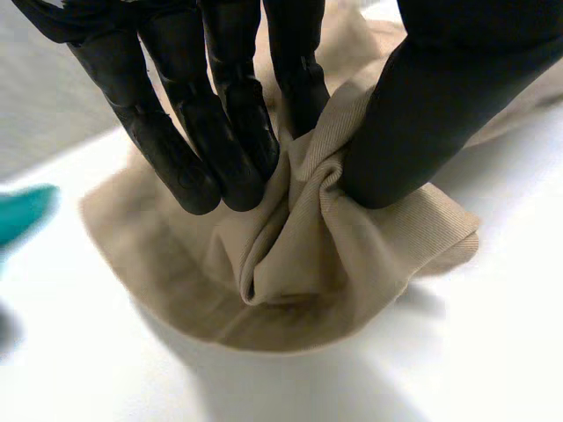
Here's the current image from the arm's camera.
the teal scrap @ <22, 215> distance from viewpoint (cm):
32.6
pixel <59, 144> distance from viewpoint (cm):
52.4
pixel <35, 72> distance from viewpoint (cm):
47.8
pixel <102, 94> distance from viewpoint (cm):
53.1
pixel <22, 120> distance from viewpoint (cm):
48.9
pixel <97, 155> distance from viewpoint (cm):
50.3
